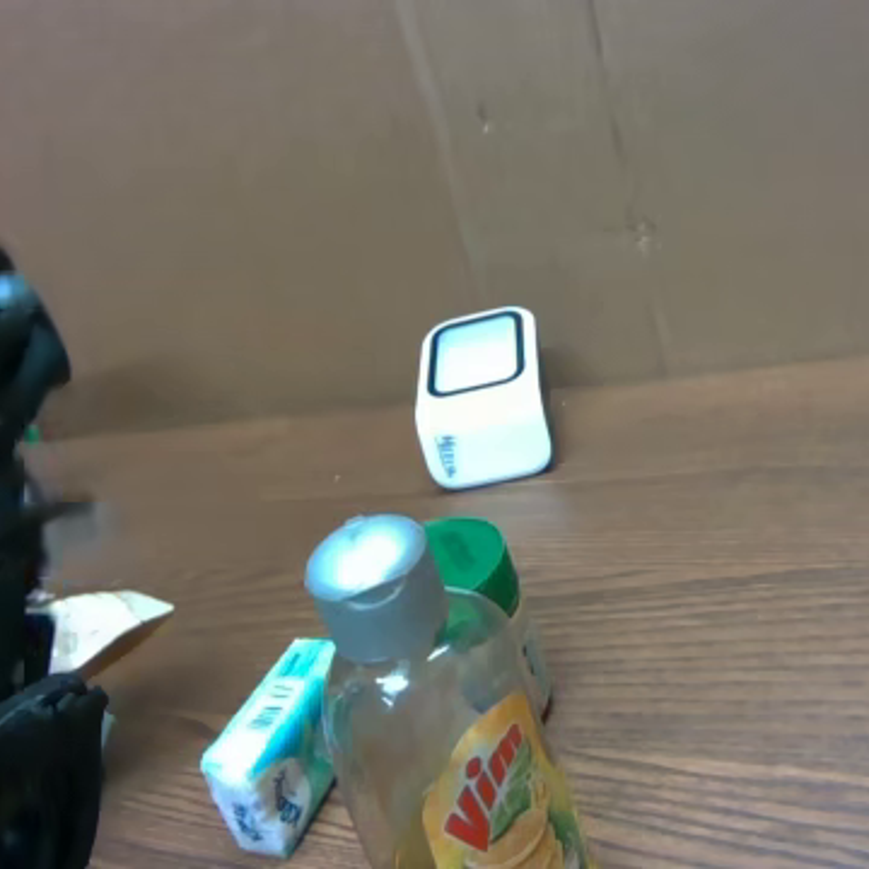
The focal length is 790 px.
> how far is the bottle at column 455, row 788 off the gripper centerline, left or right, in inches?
0.7 to the left
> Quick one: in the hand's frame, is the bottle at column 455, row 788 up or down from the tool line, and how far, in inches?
3.7 down
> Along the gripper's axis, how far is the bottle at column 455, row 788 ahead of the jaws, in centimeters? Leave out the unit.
7.0
